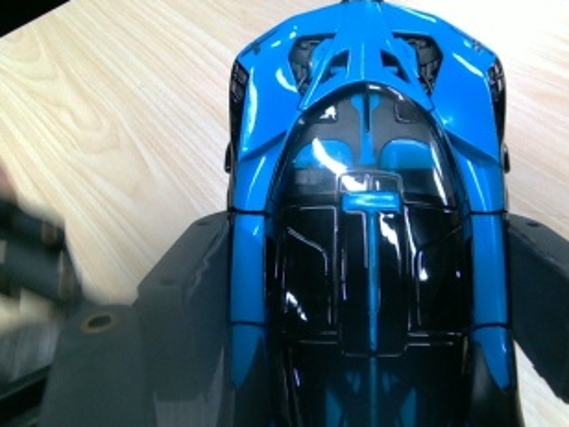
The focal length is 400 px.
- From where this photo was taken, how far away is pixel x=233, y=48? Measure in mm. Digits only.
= 355
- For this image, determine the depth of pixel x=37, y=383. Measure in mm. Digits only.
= 129
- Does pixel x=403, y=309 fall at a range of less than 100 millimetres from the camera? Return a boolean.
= true
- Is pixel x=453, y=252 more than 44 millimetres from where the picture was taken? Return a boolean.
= true
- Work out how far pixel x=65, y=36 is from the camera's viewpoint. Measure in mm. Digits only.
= 419
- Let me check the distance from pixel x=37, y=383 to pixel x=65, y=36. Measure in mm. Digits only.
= 394
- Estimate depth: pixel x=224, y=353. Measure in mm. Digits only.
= 79
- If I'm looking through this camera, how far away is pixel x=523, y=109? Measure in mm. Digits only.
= 258
